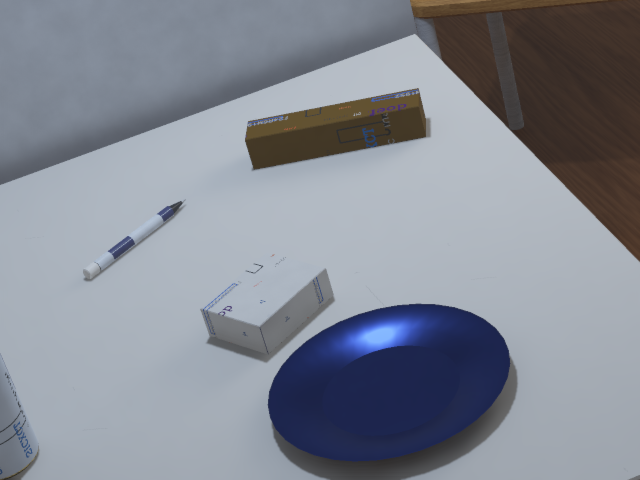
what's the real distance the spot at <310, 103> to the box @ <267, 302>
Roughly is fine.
0.4 m
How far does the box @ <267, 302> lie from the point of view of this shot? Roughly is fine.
1.5 m
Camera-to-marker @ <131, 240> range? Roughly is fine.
1.7 m
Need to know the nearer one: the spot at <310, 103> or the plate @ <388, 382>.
the plate @ <388, 382>
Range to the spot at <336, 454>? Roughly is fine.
1.3 m
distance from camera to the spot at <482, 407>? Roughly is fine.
1.3 m
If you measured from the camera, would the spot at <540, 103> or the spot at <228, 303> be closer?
the spot at <228, 303>
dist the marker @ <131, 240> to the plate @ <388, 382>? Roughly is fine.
0.4 m
